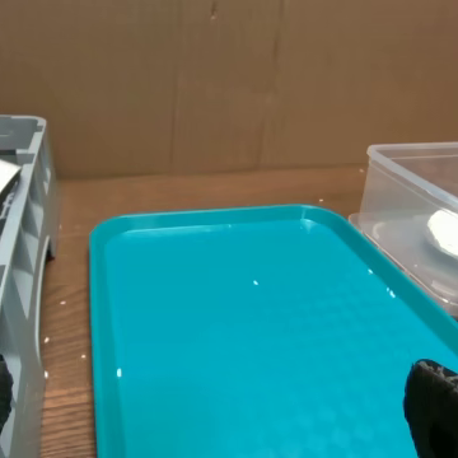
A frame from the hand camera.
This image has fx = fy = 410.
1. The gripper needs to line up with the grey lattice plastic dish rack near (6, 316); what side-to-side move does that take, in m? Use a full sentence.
Lining my fingers up with the grey lattice plastic dish rack near (6, 316) takes a sideways move of 0.111 m to the left.
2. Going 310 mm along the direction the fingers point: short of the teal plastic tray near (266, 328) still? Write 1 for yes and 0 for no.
0
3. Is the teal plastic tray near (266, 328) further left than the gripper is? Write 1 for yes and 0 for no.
0
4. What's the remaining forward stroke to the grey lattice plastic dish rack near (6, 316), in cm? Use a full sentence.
Along where the gripper points, the separation between its tips and the grey lattice plastic dish rack near (6, 316) is 11.1 cm.
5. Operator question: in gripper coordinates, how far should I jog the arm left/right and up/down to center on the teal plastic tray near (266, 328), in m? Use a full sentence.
The alignment correction needed for the teal plastic tray near (266, 328) in the end effector's frame is 0.048 m to the right and 0.159 m down.
